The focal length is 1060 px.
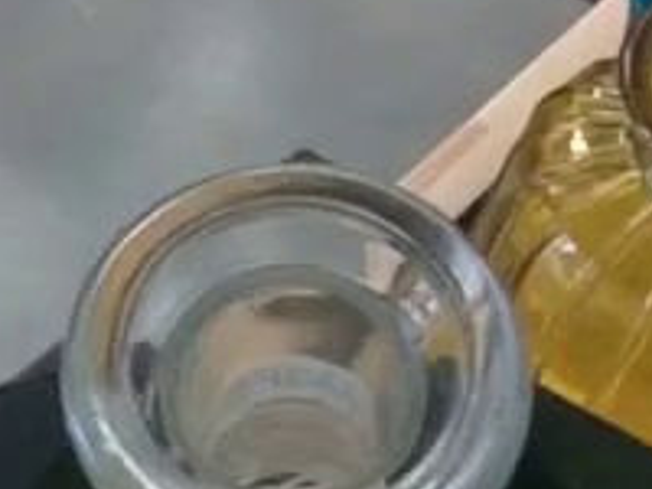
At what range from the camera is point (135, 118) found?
136.9cm

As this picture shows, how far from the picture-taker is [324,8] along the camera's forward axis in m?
1.476

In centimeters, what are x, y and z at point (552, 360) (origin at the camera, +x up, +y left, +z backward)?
(-1.7, -3.3, -16.3)

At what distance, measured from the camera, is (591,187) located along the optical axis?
14.8 cm

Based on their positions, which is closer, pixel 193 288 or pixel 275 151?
pixel 193 288

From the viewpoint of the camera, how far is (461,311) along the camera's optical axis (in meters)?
0.083

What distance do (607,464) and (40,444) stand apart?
1.62 inches

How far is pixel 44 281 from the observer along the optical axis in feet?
4.076

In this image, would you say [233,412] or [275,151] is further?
[275,151]

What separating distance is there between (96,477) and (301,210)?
0.089 feet

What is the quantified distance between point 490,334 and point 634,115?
0.065 metres

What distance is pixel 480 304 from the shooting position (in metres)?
0.082

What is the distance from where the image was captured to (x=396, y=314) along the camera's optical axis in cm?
8.6

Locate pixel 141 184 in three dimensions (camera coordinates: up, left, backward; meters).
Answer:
(0.076, 0.235, -1.319)

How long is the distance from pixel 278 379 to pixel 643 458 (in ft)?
0.093

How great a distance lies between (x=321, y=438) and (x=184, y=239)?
2.1cm

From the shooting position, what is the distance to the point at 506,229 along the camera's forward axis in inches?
6.33

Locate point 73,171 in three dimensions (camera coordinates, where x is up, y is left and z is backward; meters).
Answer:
(0.094, 0.325, -1.323)

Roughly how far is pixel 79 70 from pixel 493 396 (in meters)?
1.396

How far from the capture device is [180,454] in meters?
0.079
